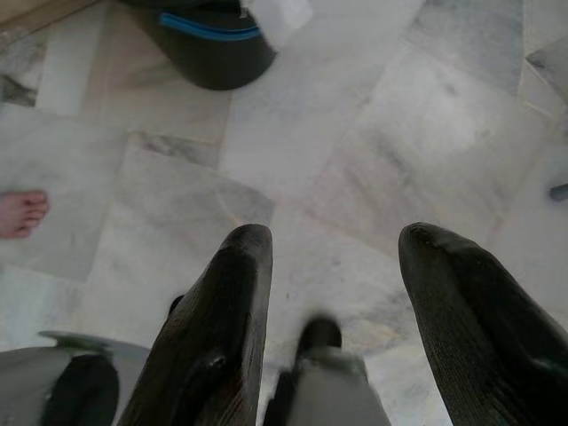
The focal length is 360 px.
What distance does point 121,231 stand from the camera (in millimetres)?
674

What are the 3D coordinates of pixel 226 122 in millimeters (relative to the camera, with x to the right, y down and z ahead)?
(-99, -157, 683)

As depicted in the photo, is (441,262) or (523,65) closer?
(441,262)

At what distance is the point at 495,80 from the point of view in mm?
645

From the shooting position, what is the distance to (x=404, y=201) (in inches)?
25.08

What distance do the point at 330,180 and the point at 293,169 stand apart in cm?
7.2

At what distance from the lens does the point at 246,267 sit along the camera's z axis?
0.228 feet

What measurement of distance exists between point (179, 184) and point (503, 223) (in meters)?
0.589

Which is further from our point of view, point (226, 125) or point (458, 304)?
point (226, 125)

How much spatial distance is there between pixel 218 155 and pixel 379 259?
1.164 ft

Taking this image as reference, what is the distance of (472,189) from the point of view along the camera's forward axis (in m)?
0.614

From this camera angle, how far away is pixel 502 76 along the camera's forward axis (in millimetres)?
644

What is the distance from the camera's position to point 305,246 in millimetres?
638

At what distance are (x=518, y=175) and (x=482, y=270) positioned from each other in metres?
0.667

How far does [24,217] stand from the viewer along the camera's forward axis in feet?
2.244

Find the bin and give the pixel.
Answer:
[209, 45]

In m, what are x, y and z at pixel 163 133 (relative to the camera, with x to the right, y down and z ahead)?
(-0.224, -0.138, 0.695)

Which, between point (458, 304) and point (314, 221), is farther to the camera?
point (314, 221)
